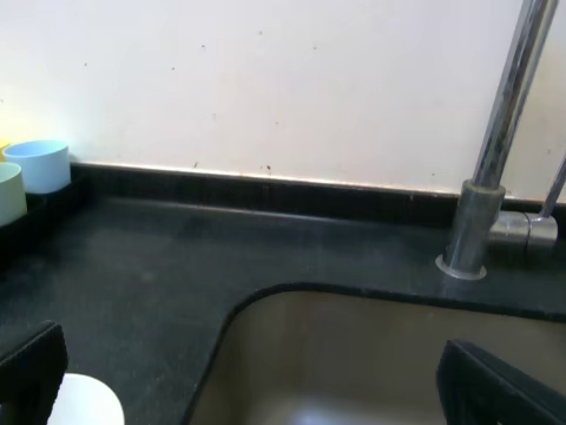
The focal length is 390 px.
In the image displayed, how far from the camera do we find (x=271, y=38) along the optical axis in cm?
43.7

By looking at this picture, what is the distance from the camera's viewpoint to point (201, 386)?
272 millimetres

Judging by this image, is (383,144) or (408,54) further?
(383,144)

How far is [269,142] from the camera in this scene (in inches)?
19.21

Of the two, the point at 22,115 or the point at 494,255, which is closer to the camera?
the point at 494,255

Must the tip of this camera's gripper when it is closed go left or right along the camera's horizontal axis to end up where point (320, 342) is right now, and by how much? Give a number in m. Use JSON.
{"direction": "right", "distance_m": 0.046}

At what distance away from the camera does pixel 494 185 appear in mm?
372

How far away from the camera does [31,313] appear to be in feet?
1.077

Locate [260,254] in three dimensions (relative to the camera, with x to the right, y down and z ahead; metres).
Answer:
(-0.026, 0.047, 0.427)

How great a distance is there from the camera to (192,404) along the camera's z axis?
10.19 inches

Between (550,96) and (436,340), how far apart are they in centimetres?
28.5

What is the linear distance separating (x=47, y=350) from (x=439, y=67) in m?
0.450

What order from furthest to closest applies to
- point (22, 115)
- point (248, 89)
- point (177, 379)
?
point (22, 115) > point (248, 89) > point (177, 379)

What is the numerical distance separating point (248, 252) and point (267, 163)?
130mm

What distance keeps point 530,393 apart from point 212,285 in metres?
0.325

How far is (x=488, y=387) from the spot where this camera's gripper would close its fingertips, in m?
0.052

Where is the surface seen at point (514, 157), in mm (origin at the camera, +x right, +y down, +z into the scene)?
(265, -63, 464)

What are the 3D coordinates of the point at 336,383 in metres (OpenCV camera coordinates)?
(0.058, 0.188, 0.429)

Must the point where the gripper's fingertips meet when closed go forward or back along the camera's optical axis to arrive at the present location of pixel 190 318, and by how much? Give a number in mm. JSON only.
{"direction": "forward", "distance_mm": 237}

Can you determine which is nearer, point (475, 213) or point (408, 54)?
point (475, 213)

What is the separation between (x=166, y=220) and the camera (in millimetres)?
488

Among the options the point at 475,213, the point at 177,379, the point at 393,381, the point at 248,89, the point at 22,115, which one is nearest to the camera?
the point at 177,379

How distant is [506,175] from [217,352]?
38.9cm

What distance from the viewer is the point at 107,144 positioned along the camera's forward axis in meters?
0.519

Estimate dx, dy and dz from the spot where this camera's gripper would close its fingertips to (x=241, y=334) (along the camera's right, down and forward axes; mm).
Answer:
(-31, 77, 255)

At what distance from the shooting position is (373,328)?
0.395 meters

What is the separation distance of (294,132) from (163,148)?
17.8 centimetres
